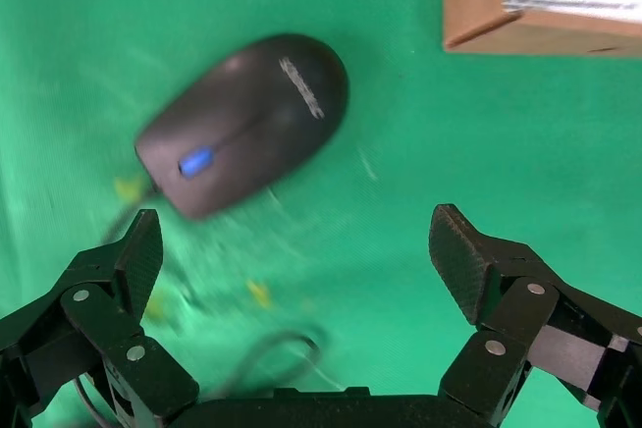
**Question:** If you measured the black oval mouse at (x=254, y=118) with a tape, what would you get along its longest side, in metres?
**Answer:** Best guess, 0.110 metres.

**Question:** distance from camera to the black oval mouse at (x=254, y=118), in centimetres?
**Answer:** Estimated at 20.4 centimetres.

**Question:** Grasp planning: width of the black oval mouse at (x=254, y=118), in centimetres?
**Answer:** It measures about 6.1 centimetres.

